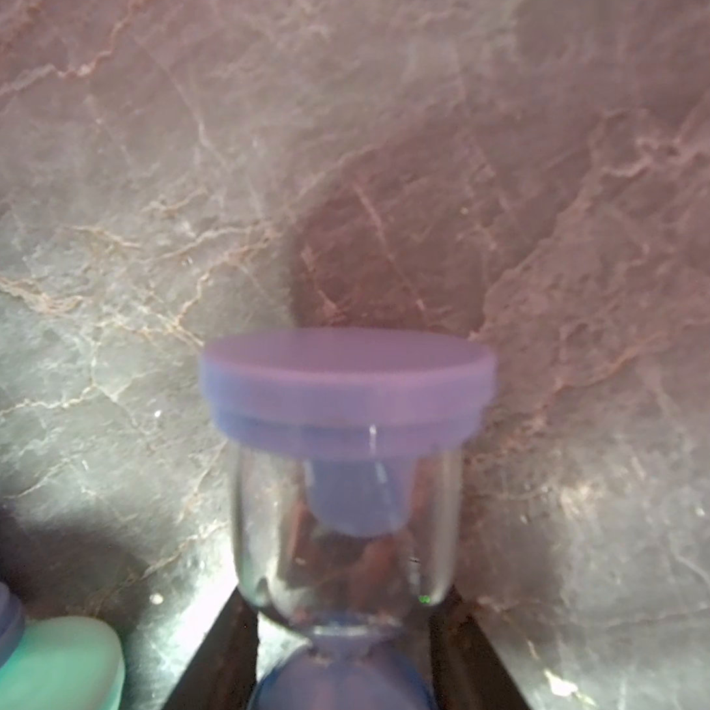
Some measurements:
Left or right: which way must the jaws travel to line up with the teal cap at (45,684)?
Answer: left
